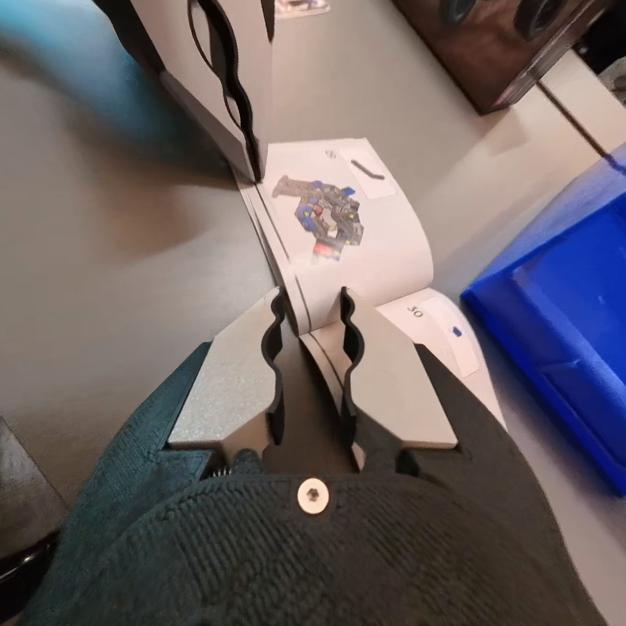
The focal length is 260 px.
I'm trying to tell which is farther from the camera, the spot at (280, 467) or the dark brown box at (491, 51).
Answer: the dark brown box at (491, 51)
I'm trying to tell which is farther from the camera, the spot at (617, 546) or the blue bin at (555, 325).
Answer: the spot at (617, 546)
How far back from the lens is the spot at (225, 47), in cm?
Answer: 13.6 cm
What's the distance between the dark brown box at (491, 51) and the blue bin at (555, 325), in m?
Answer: 0.275 m
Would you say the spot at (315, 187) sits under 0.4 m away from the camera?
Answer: yes
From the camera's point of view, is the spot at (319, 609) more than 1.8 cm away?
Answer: yes
